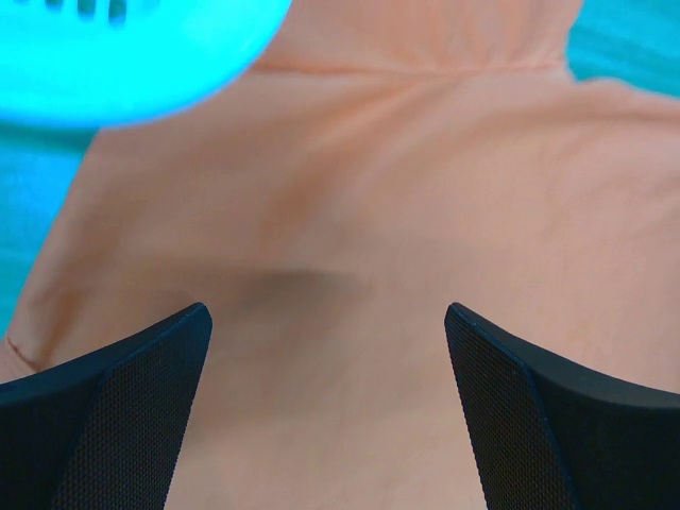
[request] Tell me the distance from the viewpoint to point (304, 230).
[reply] 18.3 cm
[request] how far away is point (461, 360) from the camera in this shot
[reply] 13.1 cm
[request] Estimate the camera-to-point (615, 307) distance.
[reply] 24.3 cm
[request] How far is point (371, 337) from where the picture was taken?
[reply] 19.9 cm
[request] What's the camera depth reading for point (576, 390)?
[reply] 7.1 cm
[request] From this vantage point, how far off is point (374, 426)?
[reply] 20.6 cm
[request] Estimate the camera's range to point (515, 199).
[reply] 21.2 cm
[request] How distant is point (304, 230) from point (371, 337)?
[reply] 6.1 cm
